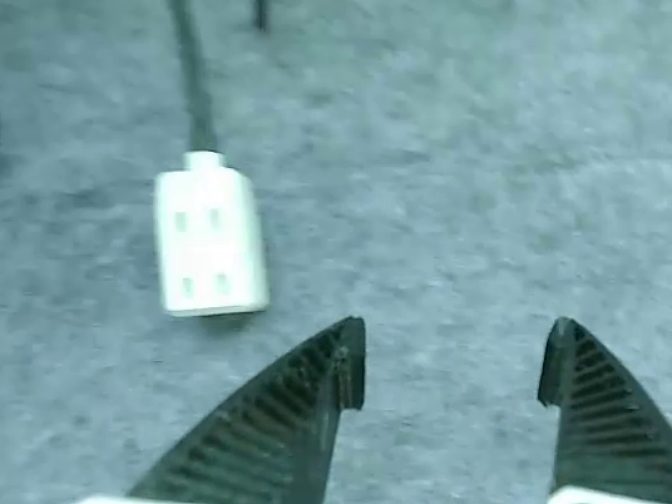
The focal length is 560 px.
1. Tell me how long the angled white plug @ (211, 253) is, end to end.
0.059 m
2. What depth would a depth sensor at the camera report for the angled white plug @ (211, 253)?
0.194 m
